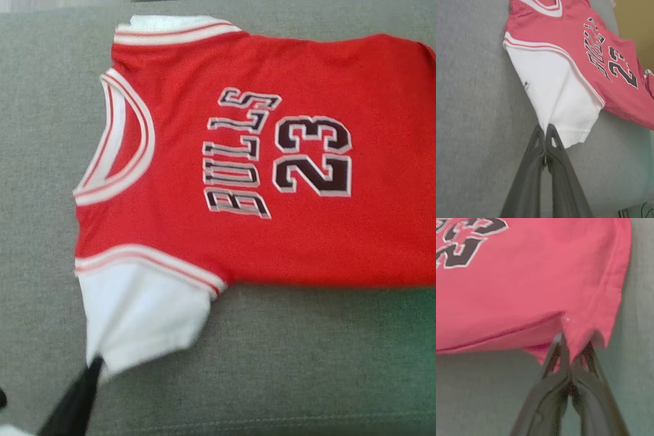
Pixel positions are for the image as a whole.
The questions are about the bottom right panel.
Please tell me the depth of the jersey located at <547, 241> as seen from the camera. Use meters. ~0.249 meters
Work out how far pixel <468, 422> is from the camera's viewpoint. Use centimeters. ~19.0 centimeters
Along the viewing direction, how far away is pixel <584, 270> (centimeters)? ~20.9 centimeters
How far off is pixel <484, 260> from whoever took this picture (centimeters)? ~25.1 centimeters
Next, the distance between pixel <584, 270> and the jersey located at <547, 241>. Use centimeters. ~6.2 centimeters
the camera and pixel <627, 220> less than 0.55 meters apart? yes
